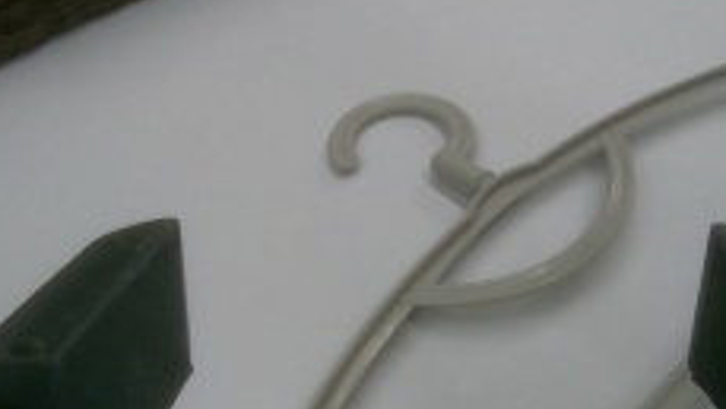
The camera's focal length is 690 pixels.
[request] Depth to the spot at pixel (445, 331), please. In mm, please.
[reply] It's 241 millimeters away.
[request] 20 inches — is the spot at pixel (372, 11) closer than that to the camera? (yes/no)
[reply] yes
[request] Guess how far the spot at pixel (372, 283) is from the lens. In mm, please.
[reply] Estimated at 259 millimeters.
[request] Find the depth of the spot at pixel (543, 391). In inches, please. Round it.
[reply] The camera is 9 inches from the spot at pixel (543, 391).
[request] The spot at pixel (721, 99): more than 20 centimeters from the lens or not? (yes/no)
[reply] yes
